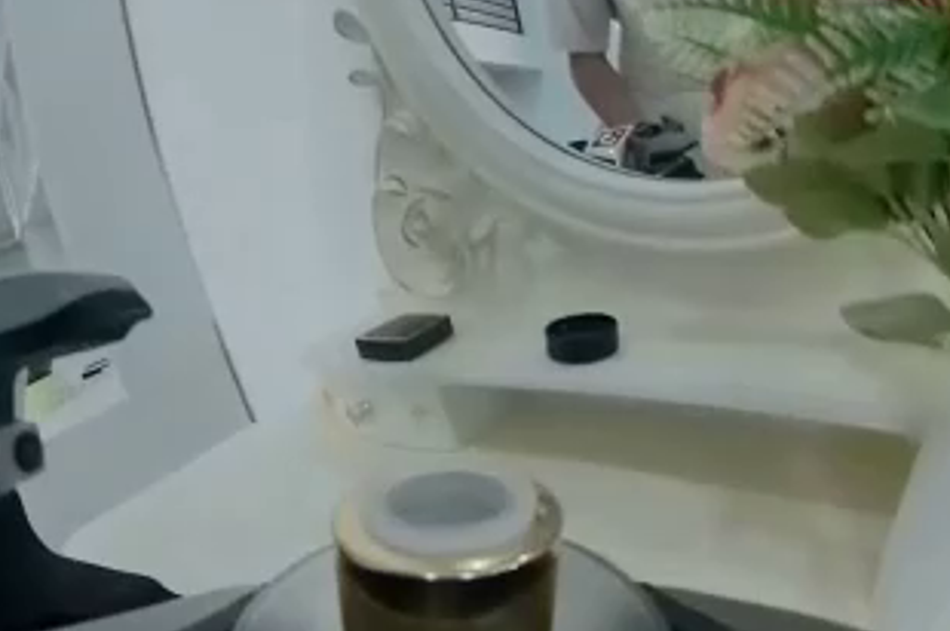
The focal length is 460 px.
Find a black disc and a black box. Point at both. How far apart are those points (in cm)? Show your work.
Black disc: at (583, 332), depth: about 28.7 cm
Black box: at (406, 332), depth: about 37.0 cm
Gap across the image: about 12.2 cm
Depth gap = 37.0 - 28.7 = 8.3 cm
Total distance = sqrt(gap across the image^2 + depth gap^2) = sqrt(12.2^2 + 8.3^2) = 14.8 cm
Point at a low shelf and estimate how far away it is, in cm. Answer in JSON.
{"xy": [700, 393], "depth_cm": 22.7}
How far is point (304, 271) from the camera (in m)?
0.639
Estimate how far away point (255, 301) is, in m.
0.791
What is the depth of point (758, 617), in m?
0.075
